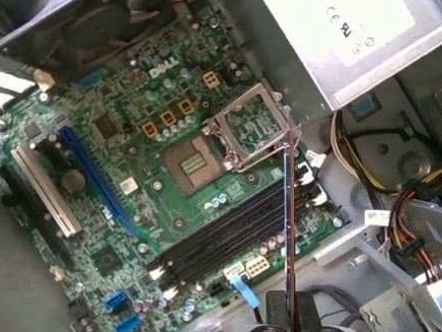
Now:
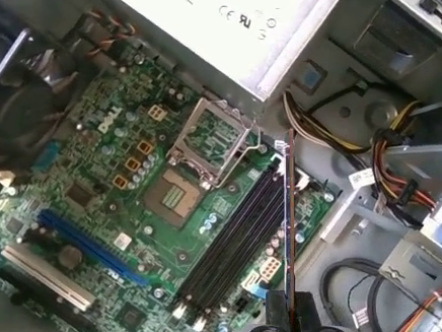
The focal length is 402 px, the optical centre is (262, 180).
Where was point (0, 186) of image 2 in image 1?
[35, 88]
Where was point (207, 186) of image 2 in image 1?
[229, 166]
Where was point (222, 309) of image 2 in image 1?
[197, 286]
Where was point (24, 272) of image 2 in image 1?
[25, 178]
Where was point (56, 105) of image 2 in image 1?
[125, 34]
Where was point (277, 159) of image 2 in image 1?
[304, 168]
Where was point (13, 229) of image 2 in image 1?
[30, 134]
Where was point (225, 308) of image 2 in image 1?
[200, 287]
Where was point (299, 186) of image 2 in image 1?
[315, 201]
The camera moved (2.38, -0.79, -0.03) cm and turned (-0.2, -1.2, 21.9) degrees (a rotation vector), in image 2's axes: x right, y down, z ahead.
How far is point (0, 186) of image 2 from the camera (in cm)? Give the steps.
In image 1: (35, 88)
Lens distortion: small
Without the rotation = (35, 88) rotated by (0.2, 1.2, -21.9) degrees = (28, 176)
Disparity in x = 28 - 0 = 28 px
Pixels from centre = 28 - 262 = -234 px
Depth = (focal length * move right - pixels from centre * move ahead) / disparity = (402 * 2.38 - (-234) * (-0.03)) / 28 = (956.76 - 7.02) / 28 = 949.74 / 28 = 33.9 cm
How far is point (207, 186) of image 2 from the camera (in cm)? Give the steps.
In image 1: (229, 166)
Lens distortion: small
Without the rotation = (229, 166) rotated by (0.2, 1.2, -21.9) degrees = (234, 176)
Disparity in x = 234 - 207 = 27 px
Pixels from centre = 234 - 262 = -28 px
Depth = (focal length * move right - pixels from centre * move ahead) / disparity = (402 * 2.38 - (-28) * (-0.03)) / 27 = (956.76 - 0.84) / 27 = 955.92 / 27 = 35.4 cm
